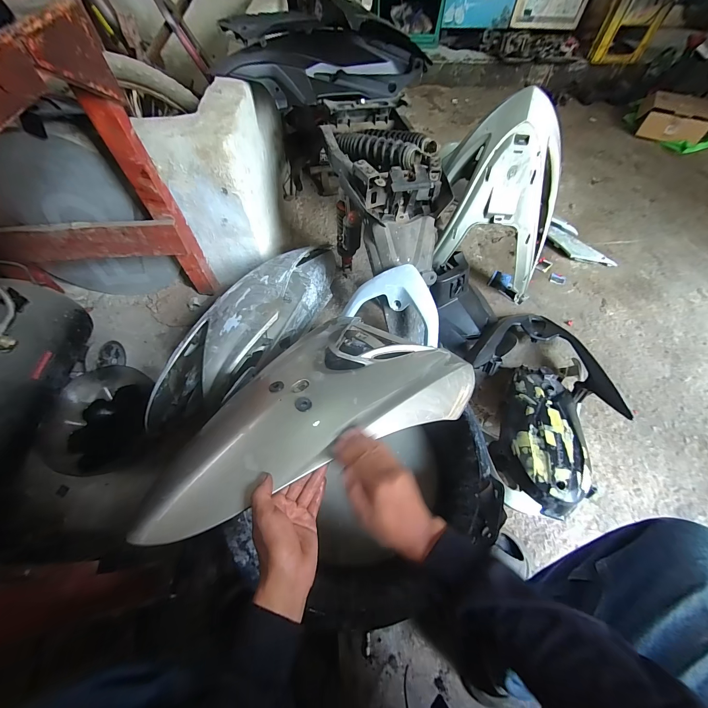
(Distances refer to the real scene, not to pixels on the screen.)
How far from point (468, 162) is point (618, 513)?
36.14 inches

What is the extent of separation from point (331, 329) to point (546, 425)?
1.622 feet

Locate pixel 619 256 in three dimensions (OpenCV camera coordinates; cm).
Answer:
(94.4, -34.6, 108.1)

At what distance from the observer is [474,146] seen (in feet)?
2.453

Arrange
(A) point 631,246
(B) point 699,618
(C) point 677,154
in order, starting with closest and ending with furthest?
(B) point 699,618
(A) point 631,246
(C) point 677,154

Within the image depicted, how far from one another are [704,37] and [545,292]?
5.618ft

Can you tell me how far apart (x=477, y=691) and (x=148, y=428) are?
2.645ft

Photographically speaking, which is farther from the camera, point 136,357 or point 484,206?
point 136,357

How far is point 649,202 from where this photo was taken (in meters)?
1.195

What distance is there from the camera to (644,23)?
58.75 inches

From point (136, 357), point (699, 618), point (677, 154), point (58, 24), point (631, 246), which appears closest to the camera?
point (699, 618)

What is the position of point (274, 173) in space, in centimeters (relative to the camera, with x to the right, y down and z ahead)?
(-27.5, -62.4, 105.2)

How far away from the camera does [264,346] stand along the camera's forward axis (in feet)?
2.377

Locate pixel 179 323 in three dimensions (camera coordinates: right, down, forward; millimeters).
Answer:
(-546, -95, 949)

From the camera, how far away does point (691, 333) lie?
3.038ft

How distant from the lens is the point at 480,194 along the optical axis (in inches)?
30.50

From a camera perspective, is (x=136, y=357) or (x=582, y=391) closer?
(x=582, y=391)

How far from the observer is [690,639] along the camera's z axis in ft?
0.883

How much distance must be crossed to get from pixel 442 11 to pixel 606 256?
169.9cm

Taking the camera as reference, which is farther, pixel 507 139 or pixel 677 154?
pixel 677 154

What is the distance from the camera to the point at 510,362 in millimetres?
905

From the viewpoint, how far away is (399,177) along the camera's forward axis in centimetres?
62.3

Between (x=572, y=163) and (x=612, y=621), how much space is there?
1.686m
